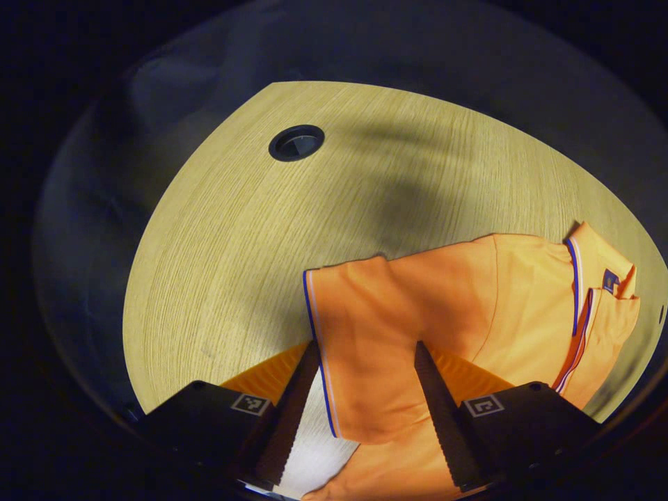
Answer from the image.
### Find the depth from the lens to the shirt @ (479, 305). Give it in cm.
I'd say 12.8 cm.

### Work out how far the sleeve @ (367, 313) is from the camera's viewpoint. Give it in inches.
5.6 in.

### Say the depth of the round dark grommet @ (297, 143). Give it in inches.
Around 7.6 in.

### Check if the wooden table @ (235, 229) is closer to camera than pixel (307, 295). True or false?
False.

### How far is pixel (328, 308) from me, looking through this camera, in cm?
I'd estimate 14.7 cm.

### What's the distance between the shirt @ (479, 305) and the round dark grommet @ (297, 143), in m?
Approximately 0.223 m.

